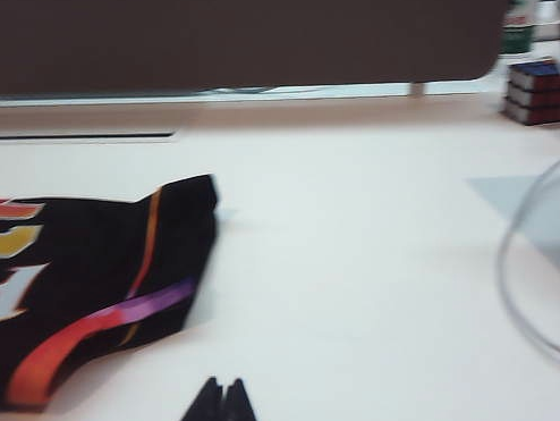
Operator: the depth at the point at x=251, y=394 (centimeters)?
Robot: The camera is 29.2 centimeters from the point at x=251, y=394.
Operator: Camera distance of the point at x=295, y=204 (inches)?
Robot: 18.7 inches.
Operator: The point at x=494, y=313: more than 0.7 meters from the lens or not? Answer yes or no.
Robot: no
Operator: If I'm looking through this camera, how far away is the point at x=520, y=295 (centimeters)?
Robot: That's 35.1 centimeters.
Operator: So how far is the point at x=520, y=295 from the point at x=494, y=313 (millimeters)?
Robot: Looks like 29 millimeters.
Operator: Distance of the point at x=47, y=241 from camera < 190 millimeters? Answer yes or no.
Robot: no
